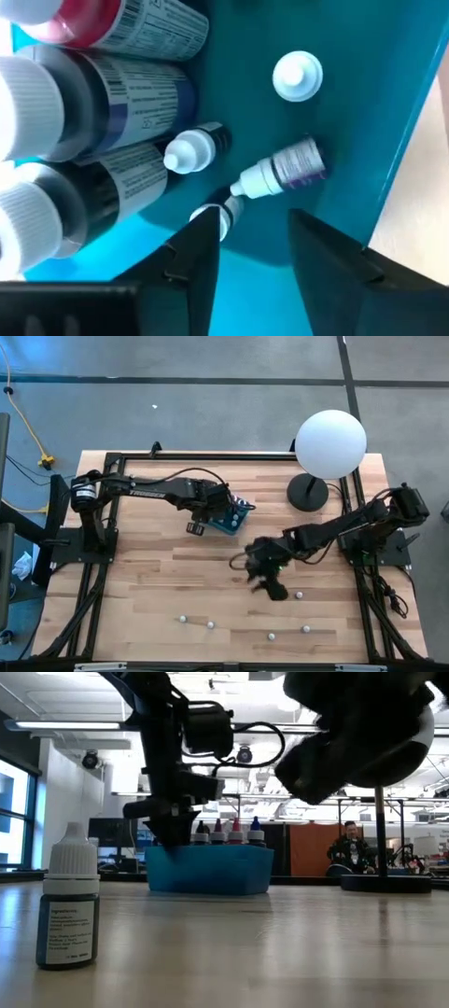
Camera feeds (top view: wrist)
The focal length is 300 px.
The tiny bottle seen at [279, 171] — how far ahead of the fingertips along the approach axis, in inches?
1.2in along the approach axis.

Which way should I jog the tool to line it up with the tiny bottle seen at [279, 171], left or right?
right

